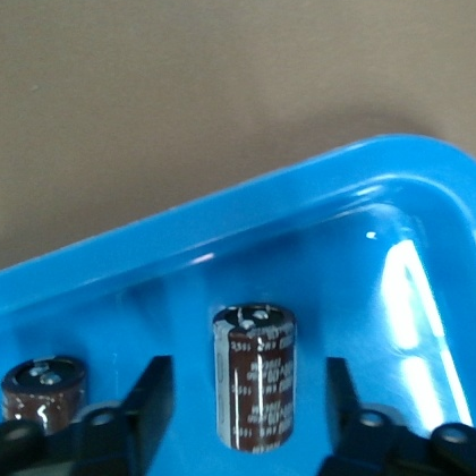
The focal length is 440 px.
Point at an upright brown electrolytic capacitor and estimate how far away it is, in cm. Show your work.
Pixel: (255, 376)
Opposite edges: (255, 304), (255, 452)
Apparent size = 452 - 304 = 148 px
Real size: about 5.2 cm
Depth = focal length * real size / apparent size = 440 * 5.2 / 148 = 15.5 cm
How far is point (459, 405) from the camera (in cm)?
17.3
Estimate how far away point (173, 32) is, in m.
0.159
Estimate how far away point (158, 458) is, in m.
0.187
